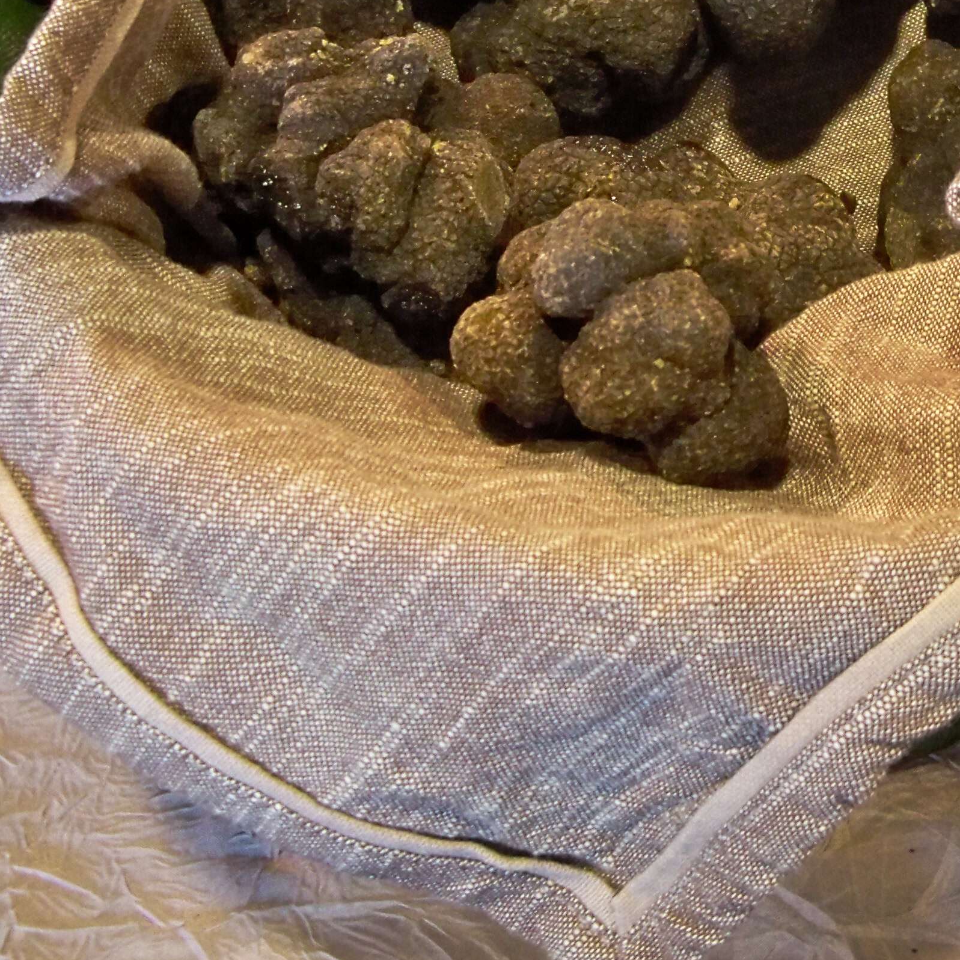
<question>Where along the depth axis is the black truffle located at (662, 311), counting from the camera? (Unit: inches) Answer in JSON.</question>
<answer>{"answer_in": 16.8}</answer>
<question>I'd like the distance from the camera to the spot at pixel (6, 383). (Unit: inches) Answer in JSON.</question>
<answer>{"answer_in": 16.0}</answer>
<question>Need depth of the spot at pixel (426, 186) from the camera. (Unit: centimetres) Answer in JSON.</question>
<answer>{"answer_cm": 46.7}</answer>
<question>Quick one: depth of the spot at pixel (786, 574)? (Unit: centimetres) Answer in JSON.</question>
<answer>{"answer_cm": 37.9}</answer>
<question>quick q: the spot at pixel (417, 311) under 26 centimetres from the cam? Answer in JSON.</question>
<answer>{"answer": false}</answer>
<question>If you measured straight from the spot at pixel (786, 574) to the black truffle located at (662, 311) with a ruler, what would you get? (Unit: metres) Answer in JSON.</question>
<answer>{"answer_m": 0.066}</answer>
